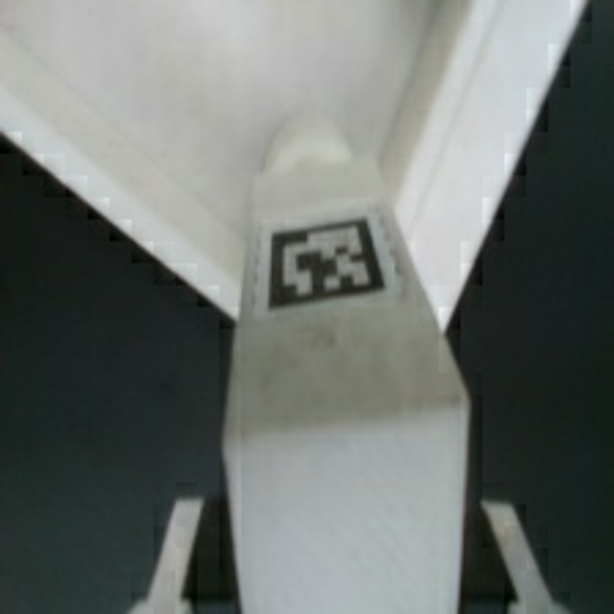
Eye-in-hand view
1. From this vantage point, how far off is the point at column 590, row 311 (cm)? Tell me briefly.
17.5 centimeters.
2. From this vantage point, how far off is the point at column 124, row 393 (cm)? Tell me briefly.
16.6 centimeters.
3. From this vantage point, how far off is the point at column 527, row 250 (cm)? Tell me briefly.
16.5 centimeters.
4. From this vantage point, how far off is the point at column 39, row 398 (cm)? Tell me briefly.
16.3 centimeters.
